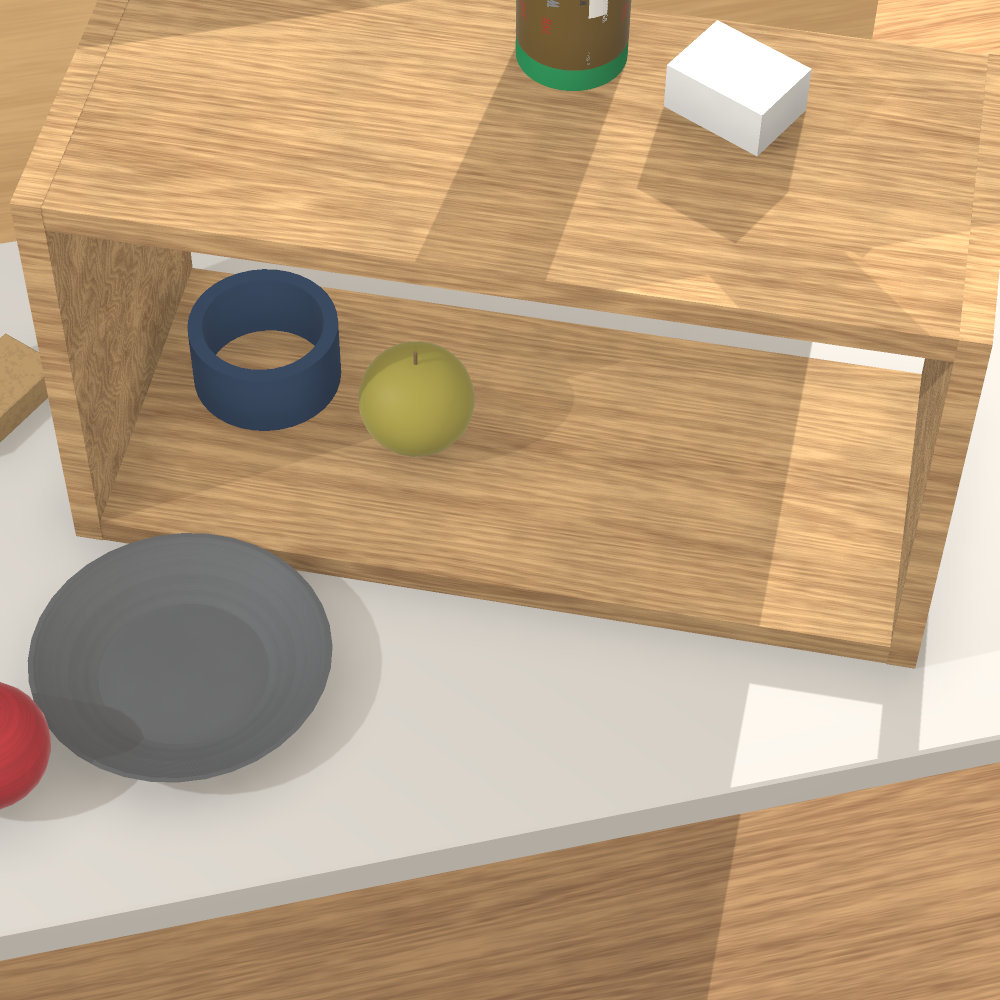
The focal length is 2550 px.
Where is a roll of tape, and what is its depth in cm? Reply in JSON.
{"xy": [257, 312], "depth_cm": 163.7}
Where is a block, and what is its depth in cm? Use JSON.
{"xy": [737, 87], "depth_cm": 135.9}
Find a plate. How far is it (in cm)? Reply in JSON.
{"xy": [180, 657], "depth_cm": 150.7}
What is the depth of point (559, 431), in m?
1.60
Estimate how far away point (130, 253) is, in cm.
152.9
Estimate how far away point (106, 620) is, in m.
1.52
